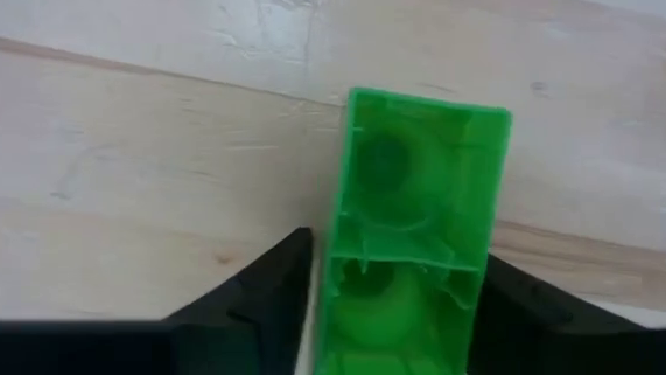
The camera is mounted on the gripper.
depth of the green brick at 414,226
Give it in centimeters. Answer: ~8.9 cm
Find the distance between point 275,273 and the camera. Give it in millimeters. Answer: ~76 mm
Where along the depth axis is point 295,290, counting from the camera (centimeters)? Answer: ~8.3 cm
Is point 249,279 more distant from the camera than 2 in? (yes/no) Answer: yes
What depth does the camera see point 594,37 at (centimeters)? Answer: ~10.5 cm
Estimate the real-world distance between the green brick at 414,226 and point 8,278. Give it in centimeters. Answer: ~10.9 cm
